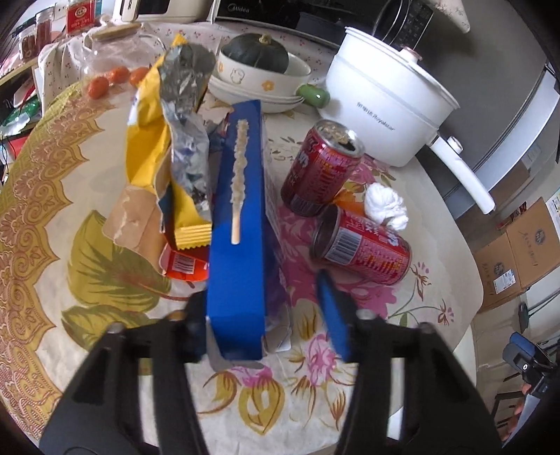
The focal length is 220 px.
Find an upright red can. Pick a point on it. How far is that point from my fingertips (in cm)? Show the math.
Where the fingertips would meet: at (270, 276), depth ≈ 13.1 cm
Upright red can: at (320, 168), depth ≈ 16.3 cm
Forward = object depth - fingertip depth = 16.3 - 13.1 = 3.2 cm
Right of the fingertips ≈ 4.0 cm
Down from the fingertips ≈ -7.6 cm
Distance = √(forward² + right² + down²) = √(3.2² + 4.0² + (-7.6)²) = 9.2 cm
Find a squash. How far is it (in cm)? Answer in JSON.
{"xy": [259, 63], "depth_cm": 23.6}
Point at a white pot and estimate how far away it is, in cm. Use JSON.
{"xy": [382, 105], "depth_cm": 23.5}
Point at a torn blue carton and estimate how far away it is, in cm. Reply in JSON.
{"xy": [242, 224], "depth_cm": 9.5}
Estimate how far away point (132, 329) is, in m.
0.066
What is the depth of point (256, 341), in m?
0.073
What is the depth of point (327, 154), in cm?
15.4
